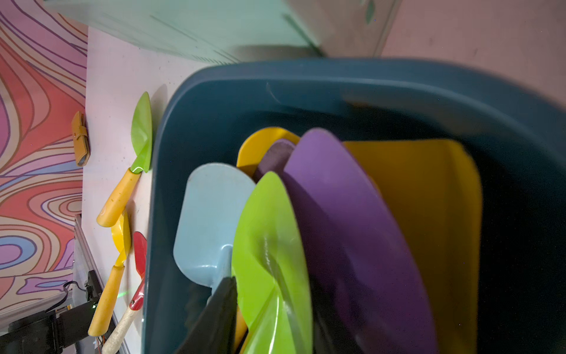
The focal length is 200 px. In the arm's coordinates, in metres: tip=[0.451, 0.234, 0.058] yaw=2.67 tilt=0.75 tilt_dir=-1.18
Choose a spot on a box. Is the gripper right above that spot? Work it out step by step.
Box: pixel (337, 73)
Going straight down, the gripper lands at: (314, 258)
Offset right in the image ≈ 0.039 m
Offset up in the image ≈ 0.076 m
Image right, in the arm's axes = (cos(yaw), sin(yaw)) = (cos(2.67), sin(2.67)) = (-0.891, 0.454)
Image up, in the arm's axes = (-sin(yaw), cos(yaw)) = (-0.454, -0.891)
Move = offset right × image right + offset up × image up = 0.039 × (-0.891, 0.454) + 0.076 × (-0.454, -0.891) = (-0.069, -0.050) m
Target = tip + move = (0.451, 0.234) + (-0.069, -0.050) = (0.382, 0.184) m
Length of the move = √((-0.069)² + (-0.050)²) = 0.085 m
Lined up (within 0.02 m)? 0.085 ≥ 0.02, so no
